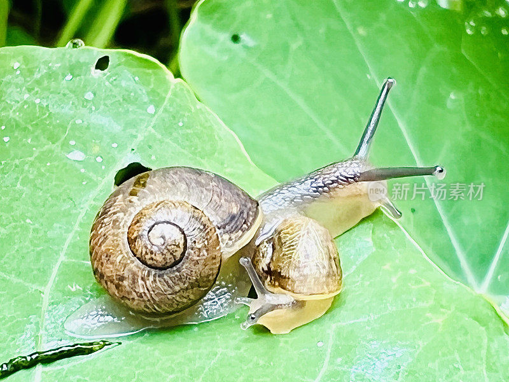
(1) Find out if the large snail at (223,223) is farther than 6 cm from the camera
Yes or no?
Solution: Yes
(2) Tell me how far it is between point (195,322) and point (340,100).
Solution: 3.7 cm
(3) In this picture, how far from the camera is point (195,322)?
Solution: 9.9 cm
(4) depth of point (478,278)
Solution: 10.8 cm
(5) Camera-to-point (186,244) range?
Solution: 9.6 cm
(6) How far is point (340,100) from me, looking through this camera?
Solution: 11.1 cm
(7) From point (186,244), how far is the large snail at (223,223)?
Solution: 0.6 cm
